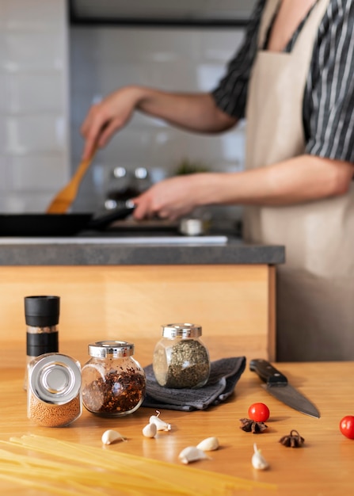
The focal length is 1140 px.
Query: Please check if the spice jar at pixel (41, 326)'s width goes beyond 0.03m. Answer yes or no.
Result: Yes.
Query: What's the physical length of the spice jar at pixel (41, 326)? Tell me briefly.
Result: Around 0.12m long.
Query: What would you say the width of the ground spice in jar at pixel (54, 390) is? Tell me briefly.
Result: Maybe 0.06m.
